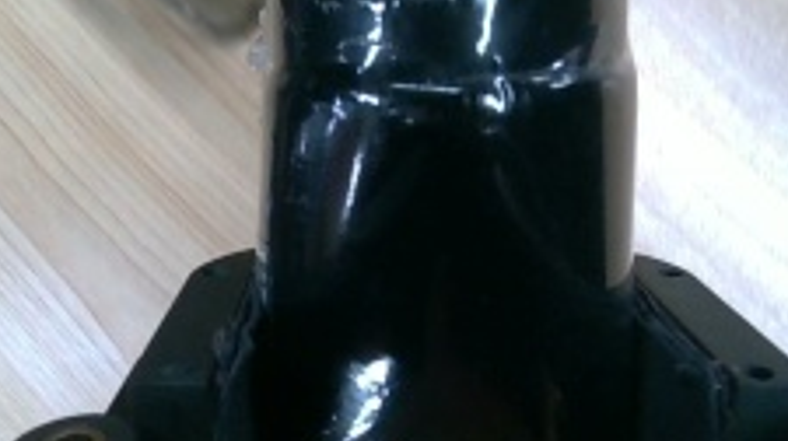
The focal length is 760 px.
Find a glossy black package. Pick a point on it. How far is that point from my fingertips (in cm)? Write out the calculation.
Where the fingertips would meet: at (430, 309), depth ≈ 11.2 cm
Glossy black package: at (439, 365), depth ≈ 7.5 cm
Ahead = object depth − fingertip depth = 7.5 − 11.2 = -3.7 cm
Right of the fingertips ≈ -0.2 cm
Down from the fingertips ≈ 0.3 cm
Straight-line distance = √(ahead² + right² + down²) = √((-3.7)² + (-0.2)² + 0.3²) = 3.7 cm
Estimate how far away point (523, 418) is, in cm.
7.6
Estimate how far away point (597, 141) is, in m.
0.074
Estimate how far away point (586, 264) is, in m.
0.076
